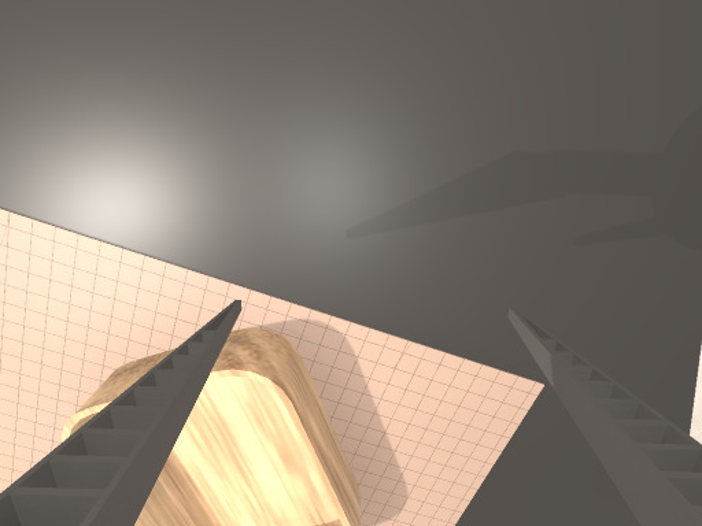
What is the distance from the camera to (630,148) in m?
0.196

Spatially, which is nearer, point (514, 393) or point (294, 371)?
point (294, 371)

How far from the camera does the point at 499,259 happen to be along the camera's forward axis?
217 millimetres

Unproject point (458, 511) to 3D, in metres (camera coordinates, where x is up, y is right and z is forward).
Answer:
(-0.170, 0.074, 0.282)

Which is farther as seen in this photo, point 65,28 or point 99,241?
point 99,241

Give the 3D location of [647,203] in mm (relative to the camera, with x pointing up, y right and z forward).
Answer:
(30, 148, 205)

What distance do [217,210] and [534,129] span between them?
15.9 cm

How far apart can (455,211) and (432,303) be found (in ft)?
0.172

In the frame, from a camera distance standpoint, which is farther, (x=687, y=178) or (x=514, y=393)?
(x=514, y=393)

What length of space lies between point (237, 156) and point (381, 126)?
2.80 inches

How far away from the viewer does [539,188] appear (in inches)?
8.01

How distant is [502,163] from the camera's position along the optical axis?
0.655 feet

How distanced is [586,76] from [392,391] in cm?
19.0

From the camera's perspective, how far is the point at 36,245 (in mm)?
217

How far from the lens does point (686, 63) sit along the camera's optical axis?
0.600 ft

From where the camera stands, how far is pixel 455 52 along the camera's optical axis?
0.183 meters

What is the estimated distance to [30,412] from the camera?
257 millimetres
